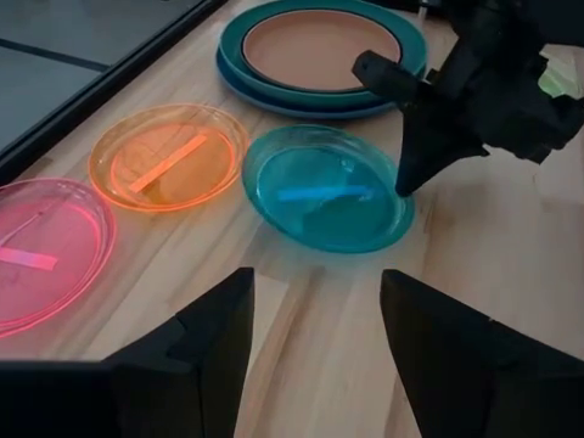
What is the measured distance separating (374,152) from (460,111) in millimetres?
115

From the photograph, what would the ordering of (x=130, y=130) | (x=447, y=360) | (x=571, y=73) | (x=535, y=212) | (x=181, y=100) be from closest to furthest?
(x=447, y=360) → (x=535, y=212) → (x=130, y=130) → (x=181, y=100) → (x=571, y=73)

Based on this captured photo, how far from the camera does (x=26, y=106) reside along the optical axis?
1.936 m

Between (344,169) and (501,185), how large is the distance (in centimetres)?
15.4

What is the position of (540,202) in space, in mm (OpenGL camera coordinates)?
(235, 16, -372)

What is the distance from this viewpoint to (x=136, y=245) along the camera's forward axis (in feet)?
1.091

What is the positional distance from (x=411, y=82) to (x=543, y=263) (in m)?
0.187

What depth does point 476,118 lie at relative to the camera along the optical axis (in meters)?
0.287

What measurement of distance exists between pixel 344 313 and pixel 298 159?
0.171 metres

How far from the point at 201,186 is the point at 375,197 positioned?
165 mm

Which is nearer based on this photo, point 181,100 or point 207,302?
point 207,302

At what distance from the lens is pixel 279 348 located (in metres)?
0.278

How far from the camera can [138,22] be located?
2.557 metres

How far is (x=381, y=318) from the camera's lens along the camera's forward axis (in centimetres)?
29.4

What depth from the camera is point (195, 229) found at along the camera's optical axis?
1.130ft

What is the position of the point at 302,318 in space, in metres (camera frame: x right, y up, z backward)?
(0.007, -0.074, -0.292)

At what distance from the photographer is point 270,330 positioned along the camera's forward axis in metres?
0.286

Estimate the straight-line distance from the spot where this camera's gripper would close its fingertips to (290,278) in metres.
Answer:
0.207

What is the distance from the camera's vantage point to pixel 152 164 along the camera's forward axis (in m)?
0.397

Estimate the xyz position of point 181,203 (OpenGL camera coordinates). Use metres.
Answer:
(-0.101, 0.014, -0.361)

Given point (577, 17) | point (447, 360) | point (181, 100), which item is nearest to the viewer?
point (447, 360)

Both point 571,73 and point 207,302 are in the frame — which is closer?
point 207,302

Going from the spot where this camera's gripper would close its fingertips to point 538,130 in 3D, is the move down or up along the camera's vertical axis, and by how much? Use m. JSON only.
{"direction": "up", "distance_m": 0.081}

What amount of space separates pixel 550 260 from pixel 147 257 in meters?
0.336

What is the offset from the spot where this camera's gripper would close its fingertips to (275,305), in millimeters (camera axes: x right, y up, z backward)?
(-22, -46, -189)

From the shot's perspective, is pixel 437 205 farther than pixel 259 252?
Yes

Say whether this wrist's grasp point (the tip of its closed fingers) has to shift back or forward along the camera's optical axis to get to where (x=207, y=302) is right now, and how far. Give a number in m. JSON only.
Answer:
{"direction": "back", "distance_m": 0.028}
